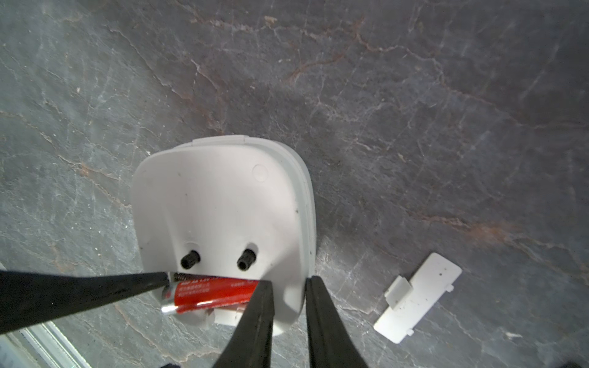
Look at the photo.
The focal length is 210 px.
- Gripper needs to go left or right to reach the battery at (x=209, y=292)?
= left
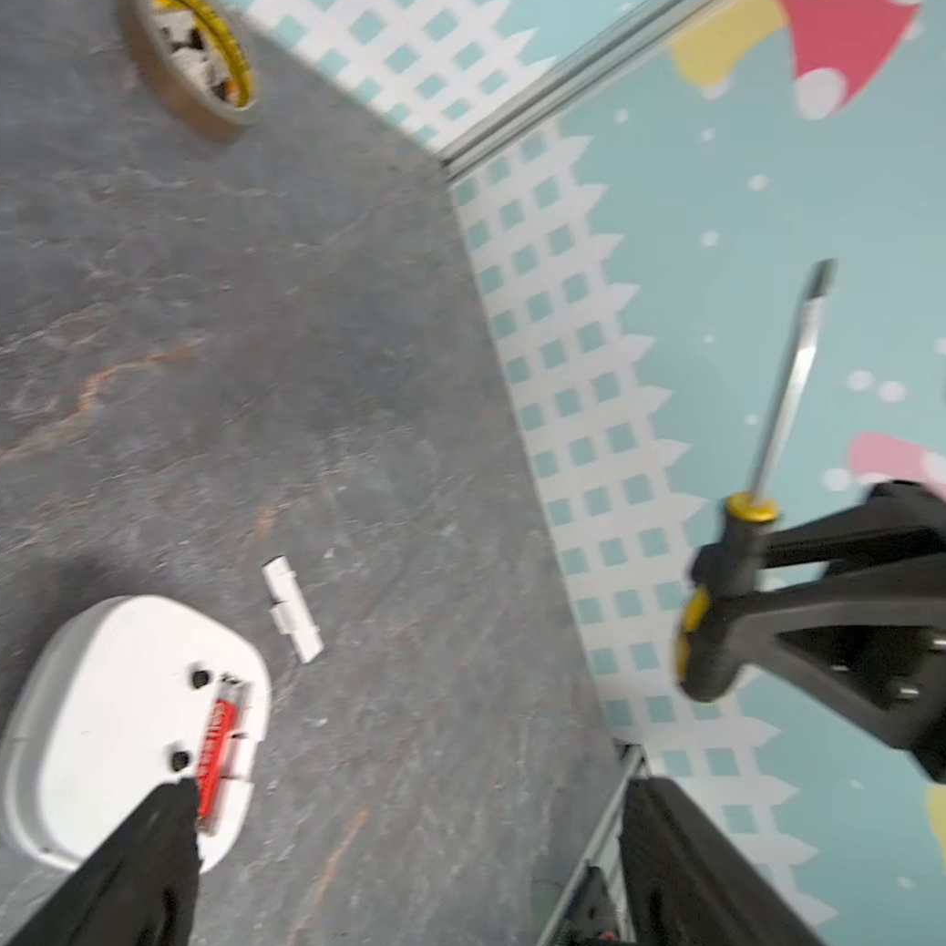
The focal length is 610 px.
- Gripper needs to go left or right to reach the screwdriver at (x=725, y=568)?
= right
